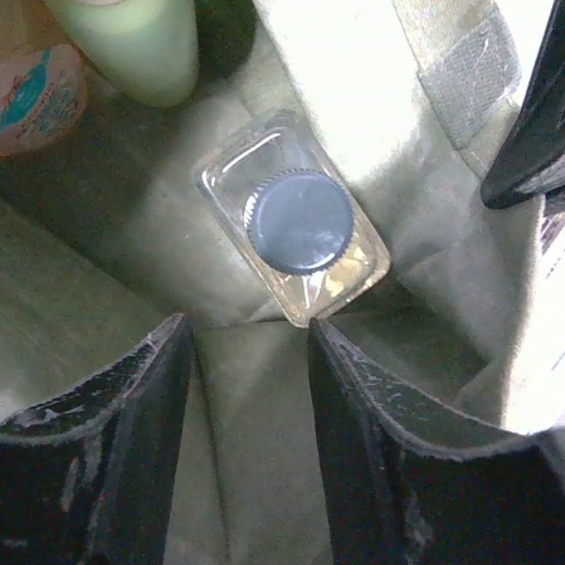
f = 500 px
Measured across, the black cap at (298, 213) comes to 1.4 inches.
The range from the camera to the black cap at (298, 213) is 6.3 inches.
